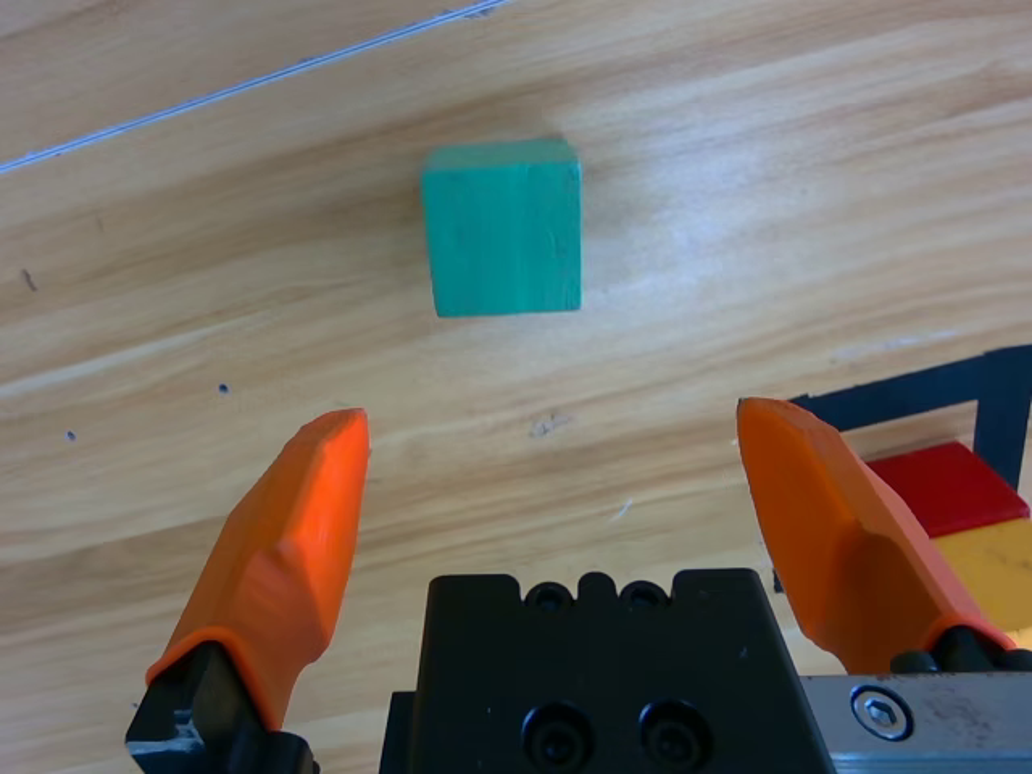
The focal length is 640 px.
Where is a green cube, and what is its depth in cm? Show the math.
Location: (500, 229)
Edge pixels: (426, 233), (582, 222)
Size in the image = sqrt((582 - 426)^2 + (233 - 222)^2) = 156 px
True size ≈ 4.0 cm
Depth = focal length * true size / size in the image = 640 * 4.0 / 156 = 16.4 cm
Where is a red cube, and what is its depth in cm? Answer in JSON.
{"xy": [952, 487], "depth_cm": 23.1}
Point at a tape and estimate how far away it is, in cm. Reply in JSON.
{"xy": [945, 395], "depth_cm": 23.8}
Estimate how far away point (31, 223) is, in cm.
20.2
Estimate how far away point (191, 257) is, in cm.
20.9
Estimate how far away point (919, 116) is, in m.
0.19
